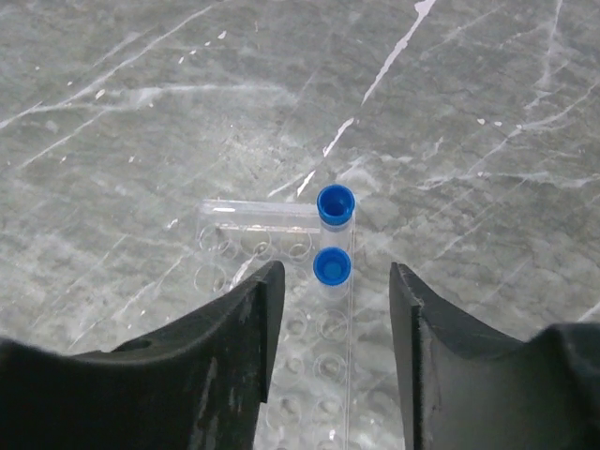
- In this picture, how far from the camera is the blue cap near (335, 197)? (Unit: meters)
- 0.143 meters
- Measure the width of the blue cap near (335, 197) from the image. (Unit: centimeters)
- 1.3 centimeters
